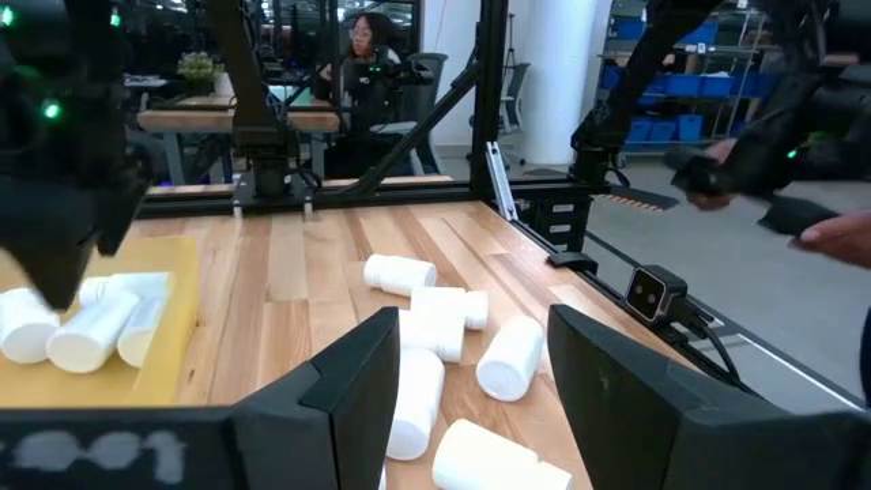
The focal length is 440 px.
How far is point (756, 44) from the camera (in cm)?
391.6
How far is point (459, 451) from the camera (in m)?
0.248
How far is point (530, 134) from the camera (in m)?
3.667
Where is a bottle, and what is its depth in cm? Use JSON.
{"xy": [509, 361], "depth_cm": 32.5}
